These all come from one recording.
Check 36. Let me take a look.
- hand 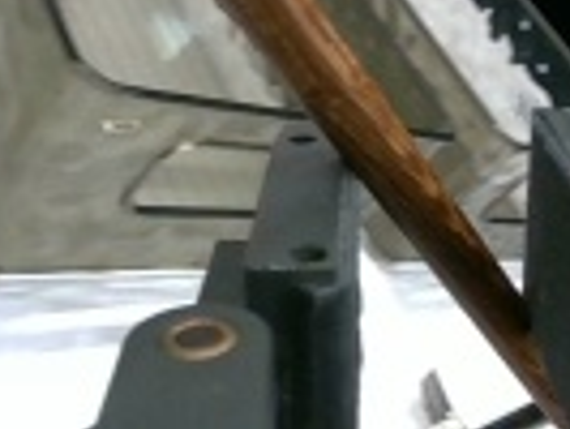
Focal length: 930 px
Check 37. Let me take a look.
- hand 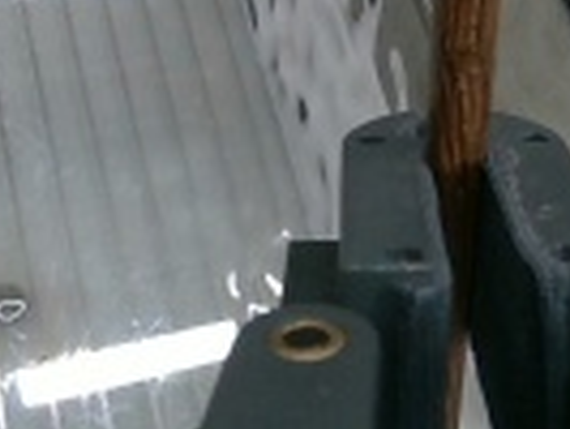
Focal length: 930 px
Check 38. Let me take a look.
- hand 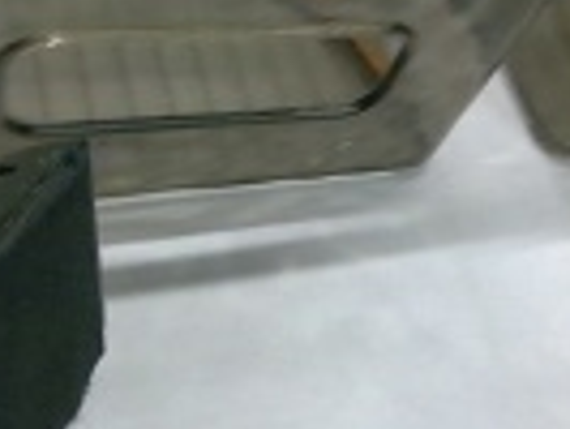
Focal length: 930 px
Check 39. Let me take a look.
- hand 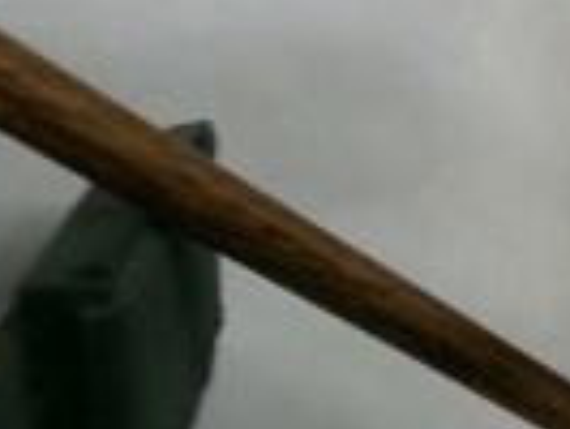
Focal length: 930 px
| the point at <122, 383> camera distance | 6.6 cm. |
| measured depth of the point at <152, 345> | 6.9 cm. |
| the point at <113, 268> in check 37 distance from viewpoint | 21.7 cm. |
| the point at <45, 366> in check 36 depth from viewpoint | 25.3 cm. |
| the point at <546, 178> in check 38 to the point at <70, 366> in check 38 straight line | 20.0 cm. |
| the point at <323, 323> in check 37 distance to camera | 7.3 cm. |
